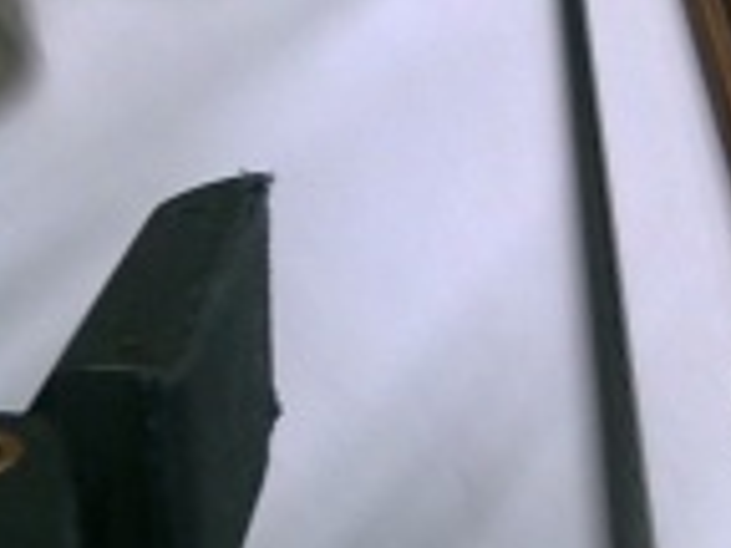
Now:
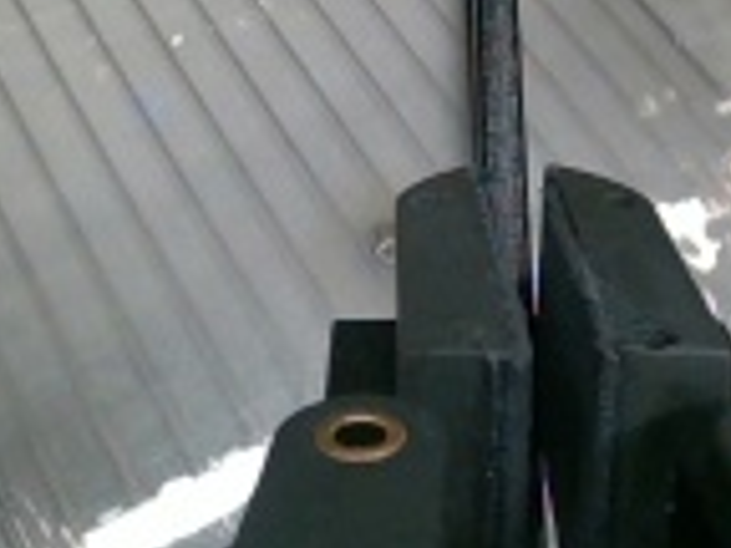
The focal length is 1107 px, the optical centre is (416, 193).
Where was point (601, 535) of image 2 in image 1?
on the gripper
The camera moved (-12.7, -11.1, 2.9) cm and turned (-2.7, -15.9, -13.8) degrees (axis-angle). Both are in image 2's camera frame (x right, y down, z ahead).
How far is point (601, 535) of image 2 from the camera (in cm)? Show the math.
Match in image 1: it moves with the camera, so can't triangulate
Depth: about 8.0 cm
